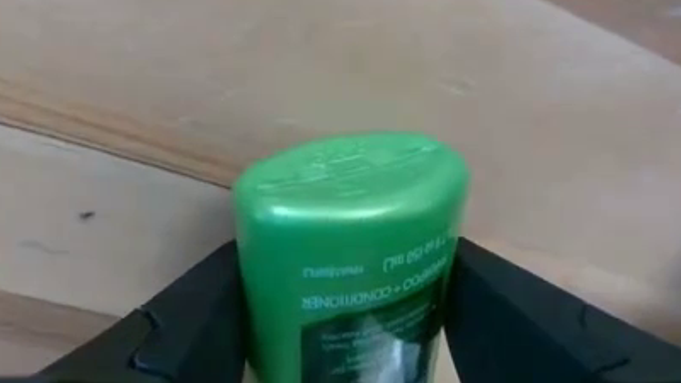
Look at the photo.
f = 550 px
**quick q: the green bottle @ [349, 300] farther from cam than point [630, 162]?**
no

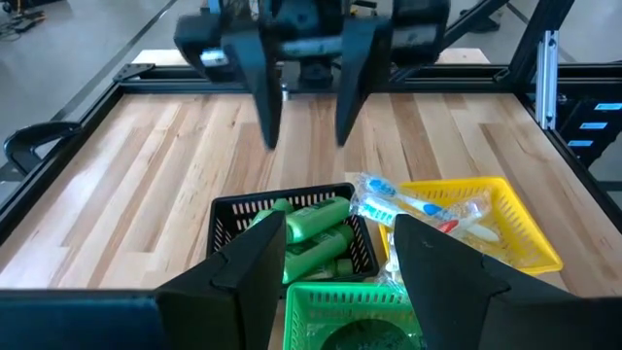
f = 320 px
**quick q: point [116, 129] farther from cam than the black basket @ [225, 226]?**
yes

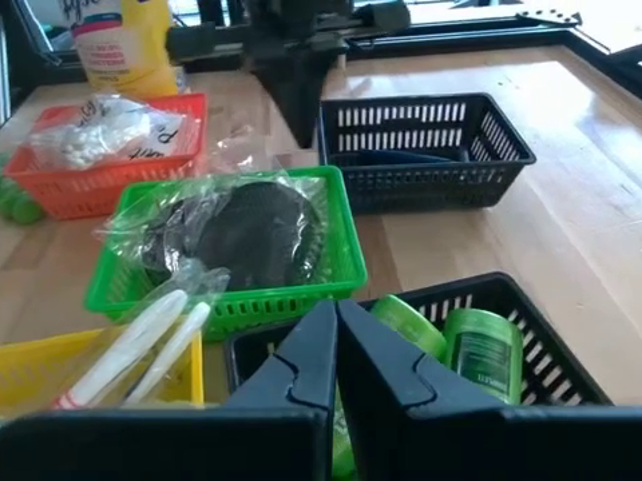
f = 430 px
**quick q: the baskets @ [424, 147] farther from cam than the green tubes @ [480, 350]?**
yes

